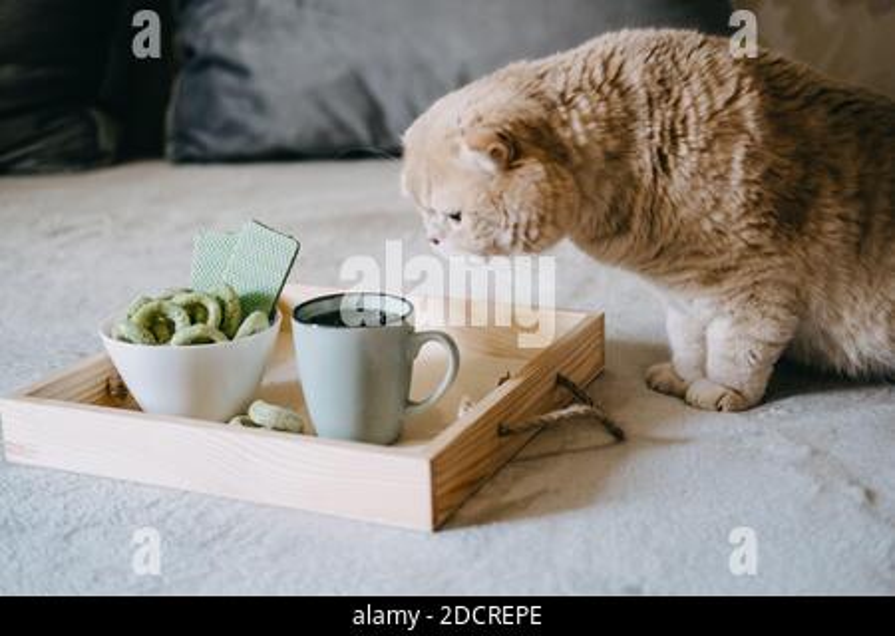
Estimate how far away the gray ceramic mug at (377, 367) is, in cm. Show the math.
Edges: (296, 365), (460, 365)
Physical span ≈ 14.8 cm
Span in the image = 460 - 296 = 164 px
Focal length ≈ 1070 px
Depth = focal length × physical span / span in the image = 1070 × 14.8 / 164 = 96.6 cm
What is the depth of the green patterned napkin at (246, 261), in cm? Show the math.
Edges: (195, 243), (286, 284)
Physical span ≈ 10.4 cm
Span in the image = √((286 - 195)² + (284 - 243)²) = 100 px
Depth = focal length × physical span / span in the image = 1070 × 10.4 / 100 = 111.3 cm
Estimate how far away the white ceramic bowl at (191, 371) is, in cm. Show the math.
Edges: (101, 339), (281, 324)
Physical span ≈ 16.8 cm
Span in the image = √((281 - 101)² + (339 - 324)²) = 181 px
Depth = focal length × physical span / span in the image = 1070 × 16.8 / 181 = 99.3 cm
